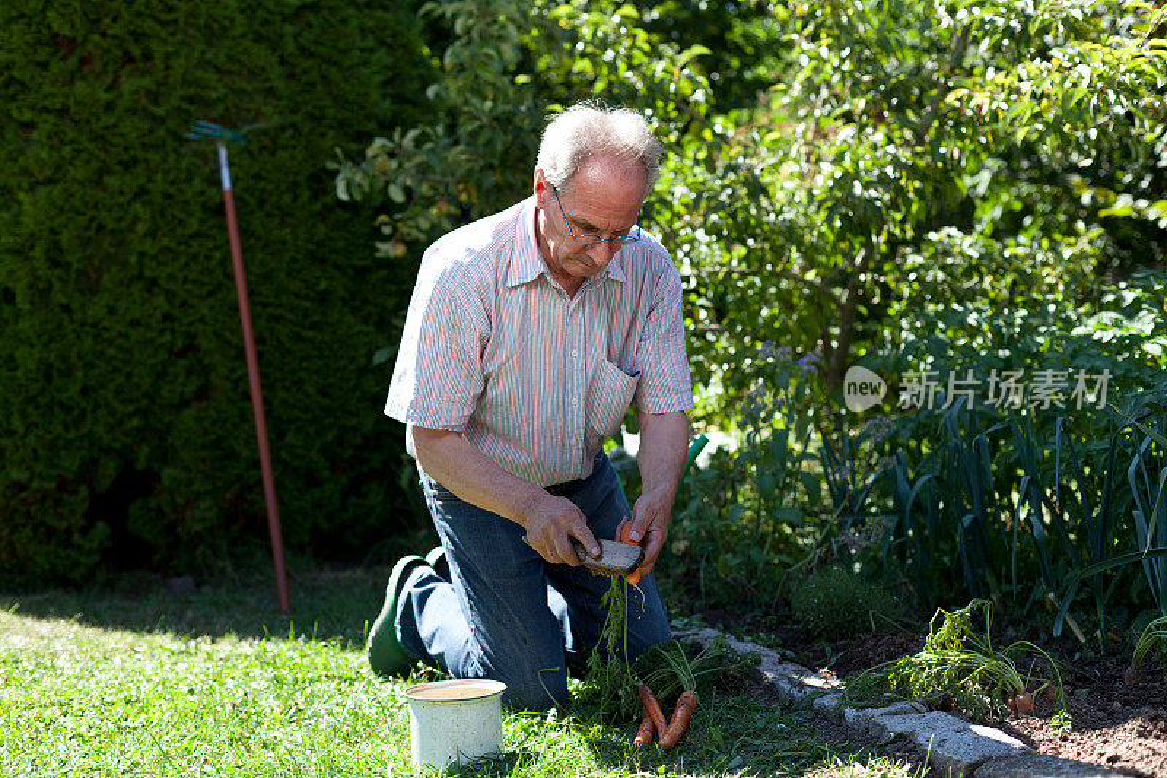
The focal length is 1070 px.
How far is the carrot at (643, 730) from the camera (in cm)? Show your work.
Endpoints: (648, 715), (636, 746)
Actual size: about 7.2 cm
Size in pixels = sqrt((648 - 636)^2 + (746 - 715)^2) = 33 px
Depth = focal length * actual size / size in pixels = 1070 * 7.2 / 33 = 233.5 cm
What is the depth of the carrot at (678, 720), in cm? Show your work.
Endpoints: (692, 691), (665, 749)
Actual size: about 13.5 cm
Size in pixels = sqrt((692 - 665)^2 + (749 - 691)^2) = 64 px
Depth = focal length * actual size / size in pixels = 1070 * 13.5 / 64 = 225.7 cm
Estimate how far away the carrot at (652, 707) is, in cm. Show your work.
Endpoints: (642, 685), (661, 735)
Actual size: about 11.8 cm
Size in pixels = sqrt((661 - 642)^2 + (735 - 685)^2) = 53 px
Depth = focal length * actual size / size in pixels = 1070 * 11.8 / 53 = 238.2 cm
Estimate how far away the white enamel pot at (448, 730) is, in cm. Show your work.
Endpoints: (409, 724), (502, 724)
Actual size: about 18.8 cm
Size in pixels = 502 - 409 = 93 px
Depth = focal length * actual size / size in pixels = 1070 * 18.8 / 93 = 216.3 cm
